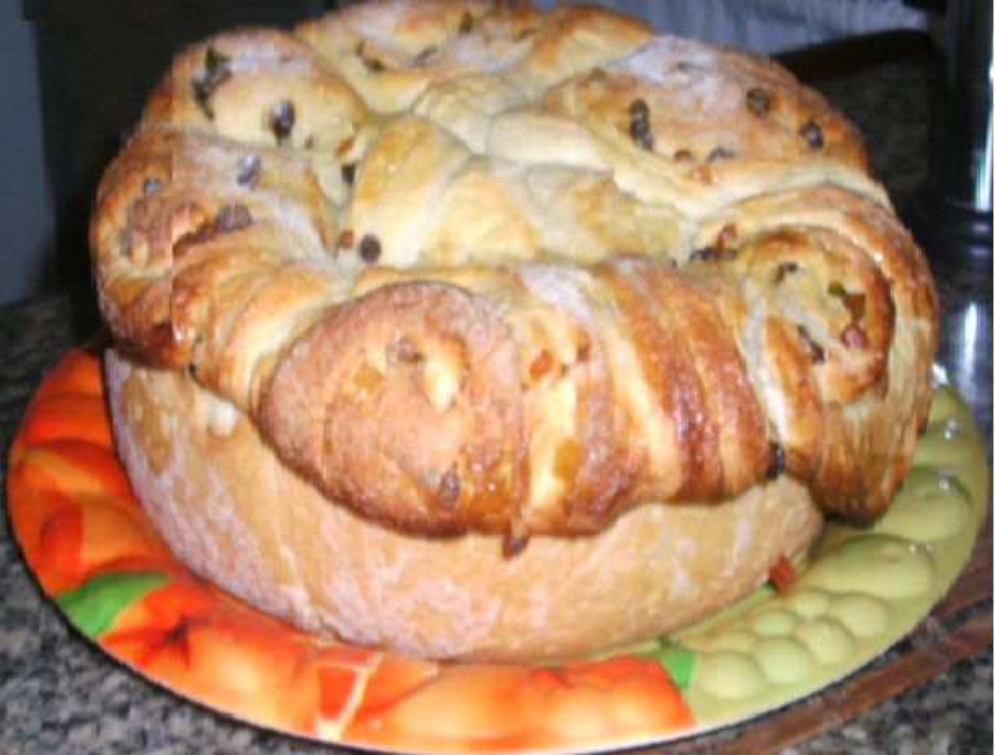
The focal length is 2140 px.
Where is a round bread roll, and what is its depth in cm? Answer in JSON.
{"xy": [420, 571], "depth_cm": 62.4}
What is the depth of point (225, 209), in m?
0.667
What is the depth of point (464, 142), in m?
0.715
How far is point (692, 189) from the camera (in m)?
0.706
